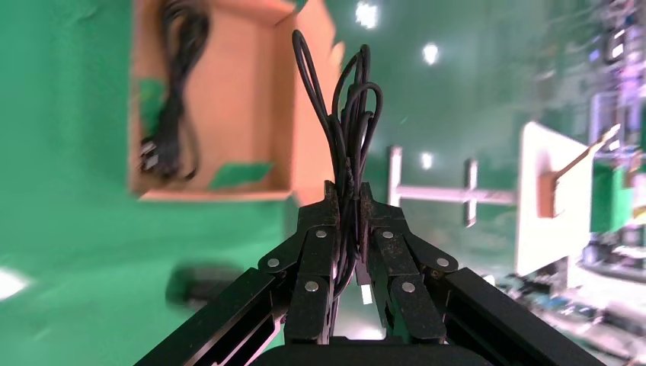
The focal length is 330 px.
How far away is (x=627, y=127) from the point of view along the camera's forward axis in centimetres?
312.7

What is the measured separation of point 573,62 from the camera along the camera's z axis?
2.948m

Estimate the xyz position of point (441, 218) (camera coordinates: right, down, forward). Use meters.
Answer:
(0.647, 0.176, 1.848)

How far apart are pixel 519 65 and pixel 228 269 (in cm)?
250.4

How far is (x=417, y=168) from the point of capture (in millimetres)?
1679

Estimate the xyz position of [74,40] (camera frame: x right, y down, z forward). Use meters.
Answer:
(-0.240, -0.140, 0.315)

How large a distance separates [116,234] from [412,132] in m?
1.434

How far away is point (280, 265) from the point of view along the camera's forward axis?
0.327ft

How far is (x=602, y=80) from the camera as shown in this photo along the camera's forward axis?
3.447 metres

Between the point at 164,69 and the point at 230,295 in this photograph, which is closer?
the point at 230,295

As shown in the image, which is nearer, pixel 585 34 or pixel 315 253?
pixel 315 253

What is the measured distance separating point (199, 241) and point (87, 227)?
0.115m

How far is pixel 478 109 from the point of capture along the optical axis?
1956 mm

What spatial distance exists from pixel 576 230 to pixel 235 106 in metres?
1.864

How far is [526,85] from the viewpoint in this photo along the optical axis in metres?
2.345

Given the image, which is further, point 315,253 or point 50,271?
point 50,271

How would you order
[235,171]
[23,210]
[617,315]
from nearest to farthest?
[23,210]
[235,171]
[617,315]

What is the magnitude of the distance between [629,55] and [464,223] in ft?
9.476

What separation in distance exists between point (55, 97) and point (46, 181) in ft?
0.259

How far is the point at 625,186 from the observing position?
6.931 feet

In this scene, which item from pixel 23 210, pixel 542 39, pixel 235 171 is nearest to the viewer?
pixel 23 210

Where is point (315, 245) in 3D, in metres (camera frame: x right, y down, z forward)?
(-0.003, 0.019, 0.107)

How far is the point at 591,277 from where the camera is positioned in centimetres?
301.5
